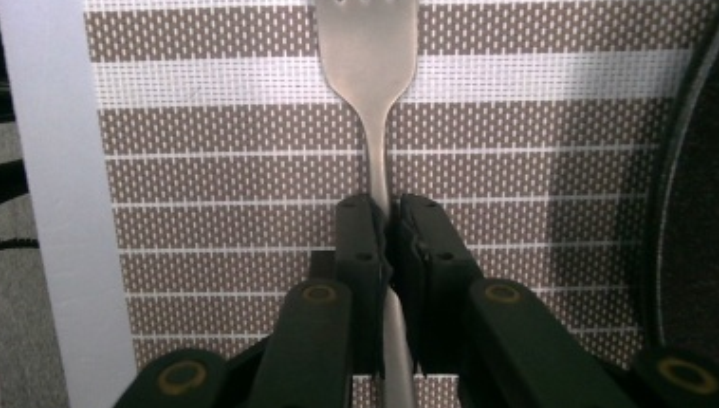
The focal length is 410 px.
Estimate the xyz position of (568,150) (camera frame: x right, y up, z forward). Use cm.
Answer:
(5.3, 1.3, 10.5)

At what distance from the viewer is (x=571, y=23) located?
99mm

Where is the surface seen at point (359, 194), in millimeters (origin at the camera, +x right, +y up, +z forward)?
(0, 2, 107)

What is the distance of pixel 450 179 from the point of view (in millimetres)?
106

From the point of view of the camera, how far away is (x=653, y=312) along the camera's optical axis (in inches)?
3.54

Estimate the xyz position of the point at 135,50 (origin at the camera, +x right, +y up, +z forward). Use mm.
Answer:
(-55, 38, 98)

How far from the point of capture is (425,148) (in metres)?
0.105

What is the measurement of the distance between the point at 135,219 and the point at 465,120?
90mm

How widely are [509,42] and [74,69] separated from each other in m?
0.107

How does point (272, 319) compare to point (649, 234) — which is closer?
point (649, 234)

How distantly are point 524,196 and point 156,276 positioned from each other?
0.101 meters

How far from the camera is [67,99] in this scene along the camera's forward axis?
10.1 cm

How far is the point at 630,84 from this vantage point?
10.2 cm

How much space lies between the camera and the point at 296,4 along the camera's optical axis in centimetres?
9.7

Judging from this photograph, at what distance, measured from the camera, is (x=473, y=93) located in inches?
4.01

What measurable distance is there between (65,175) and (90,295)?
0.112ft

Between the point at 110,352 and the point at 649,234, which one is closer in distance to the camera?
the point at 649,234

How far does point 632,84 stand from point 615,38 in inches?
0.47

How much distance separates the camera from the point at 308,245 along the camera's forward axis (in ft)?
0.361

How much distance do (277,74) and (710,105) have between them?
92 mm

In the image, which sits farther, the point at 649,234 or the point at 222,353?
the point at 222,353
